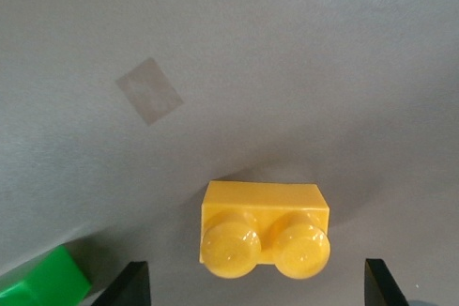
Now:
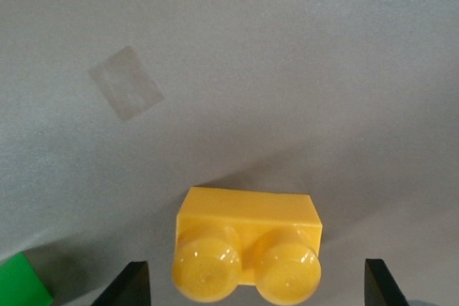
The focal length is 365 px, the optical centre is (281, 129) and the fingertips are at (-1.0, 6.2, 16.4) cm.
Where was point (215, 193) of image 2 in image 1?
[232, 185]
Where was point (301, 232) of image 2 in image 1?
[311, 215]
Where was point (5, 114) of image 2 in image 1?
[43, 122]
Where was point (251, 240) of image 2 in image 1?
[268, 223]
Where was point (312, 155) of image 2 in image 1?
[317, 148]
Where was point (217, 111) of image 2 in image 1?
[231, 112]
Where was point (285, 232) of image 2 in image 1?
[297, 215]
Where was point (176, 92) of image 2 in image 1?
[194, 97]
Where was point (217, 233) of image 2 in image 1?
[238, 218]
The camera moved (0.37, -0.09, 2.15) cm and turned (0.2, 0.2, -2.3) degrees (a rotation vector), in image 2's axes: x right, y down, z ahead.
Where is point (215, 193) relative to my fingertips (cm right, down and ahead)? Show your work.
Same point in image 1: (232, 185)
Lens distortion: small, but the point shifts too little to triangulate reliably
Depth ≈ 17.8 cm
Right of the camera = (x − centre x) × depth / focal length = (215 − 281) × 17.8 / 365 = -3.2 cm
Down from the camera = (y − centre y) × depth / focal length = (193 − 129) × 17.8 / 365 = 3.1 cm
Offset = (right, down, depth) − fingertips = (-3.2, 3.1, 17.8) − (-1.0, 6.2, 16.4) = (-2.2, -3.1, 1.4) cm
If I closed now, would that point be between the fingertips? no
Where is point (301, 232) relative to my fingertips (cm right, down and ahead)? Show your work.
Same point in image 1: (311, 215)
Lens distortion: small
Corrected for the turn = (311, 215) rotated by (-0.2, -0.2, 2.3) degrees = (306, 217)
Disparity in y = 217 − 232 = -15 px
Pixels from centre = 217 − 129 = 88 px
Depth = (focal length × move down − pixels from centre × move ahead) / disparity = (365 × (-0.09) − 88 × 2.15) / (-15) = (-32.85 − 189.2) / (-15) = -222.05 / (-15) = 14.8 cm
Right of the camera = (x − centre x) × depth / focal length = (301 − 281) × 14.8 / 365 = 0.8 cm
Down from the camera = (y − centre y) × depth / focal length = (232 − 129) × 14.8 / 365 = 4.2 cm
Offset = (right, down, depth) − fingertips = (0.8, 4.2, 14.8) − (-1.0, 6.2, 16.4) = (1.8, -2.0, -1.6) cm
If I closed now, would that point be between the fingertips? no
